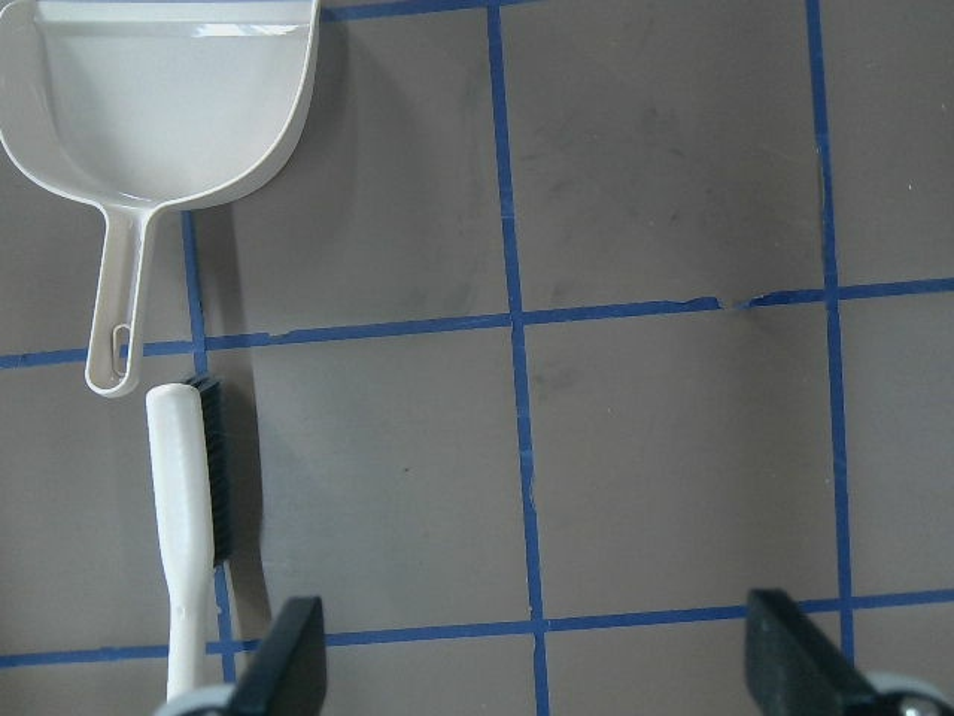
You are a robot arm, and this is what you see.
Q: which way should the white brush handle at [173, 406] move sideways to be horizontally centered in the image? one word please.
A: right
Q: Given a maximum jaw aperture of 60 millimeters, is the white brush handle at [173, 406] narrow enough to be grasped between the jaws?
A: yes
